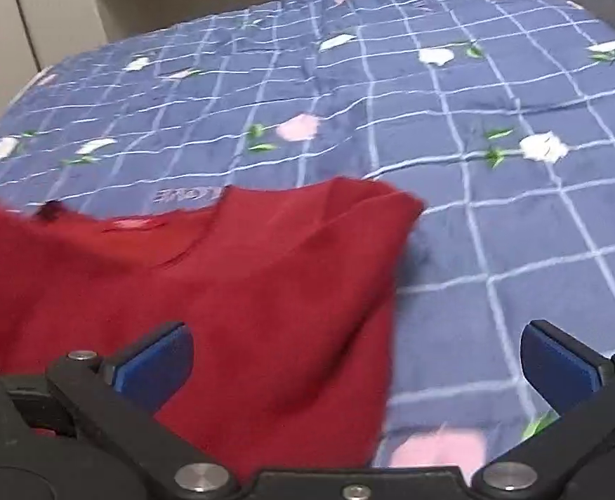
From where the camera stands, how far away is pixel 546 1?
64.8cm

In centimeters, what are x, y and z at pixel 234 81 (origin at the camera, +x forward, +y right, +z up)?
(66.2, -9.9, 21.9)

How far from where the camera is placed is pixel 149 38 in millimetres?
960

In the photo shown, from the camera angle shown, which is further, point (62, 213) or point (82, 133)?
point (82, 133)

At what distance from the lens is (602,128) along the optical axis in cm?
38.5

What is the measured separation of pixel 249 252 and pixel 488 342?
164mm

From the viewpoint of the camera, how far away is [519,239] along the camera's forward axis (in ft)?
0.998

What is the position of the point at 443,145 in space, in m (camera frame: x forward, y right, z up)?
(0.402, 0.108, 0.082)

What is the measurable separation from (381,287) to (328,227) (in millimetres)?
51

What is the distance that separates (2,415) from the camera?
69 millimetres

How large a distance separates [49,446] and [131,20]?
180.9 centimetres

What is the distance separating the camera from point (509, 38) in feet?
1.881

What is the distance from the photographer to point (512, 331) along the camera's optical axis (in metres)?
0.256

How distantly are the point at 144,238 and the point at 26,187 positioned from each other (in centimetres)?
24.1

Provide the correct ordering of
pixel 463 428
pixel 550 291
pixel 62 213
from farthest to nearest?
1. pixel 62 213
2. pixel 550 291
3. pixel 463 428

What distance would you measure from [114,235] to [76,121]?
35.1cm

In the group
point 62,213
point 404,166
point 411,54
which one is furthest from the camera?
point 411,54

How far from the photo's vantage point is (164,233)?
0.406 meters

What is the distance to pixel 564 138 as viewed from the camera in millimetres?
388

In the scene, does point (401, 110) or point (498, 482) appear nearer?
point (498, 482)

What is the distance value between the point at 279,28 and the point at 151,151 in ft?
1.357

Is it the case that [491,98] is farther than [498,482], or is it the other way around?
[491,98]

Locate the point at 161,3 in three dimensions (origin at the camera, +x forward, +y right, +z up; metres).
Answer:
(1.591, -0.513, 0.818)
